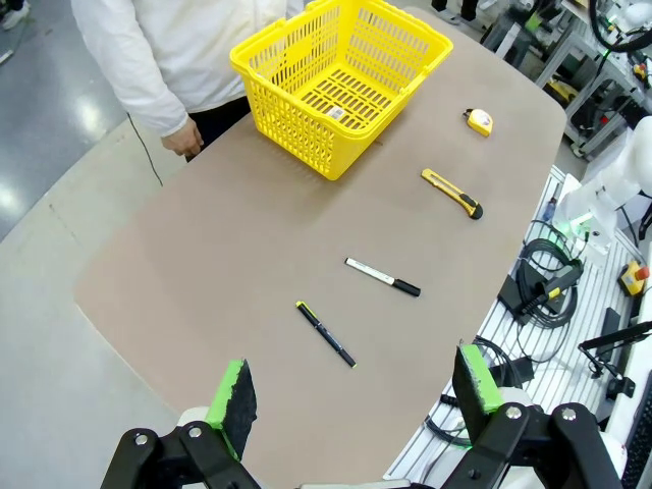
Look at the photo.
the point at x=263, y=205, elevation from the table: 0.000 m.
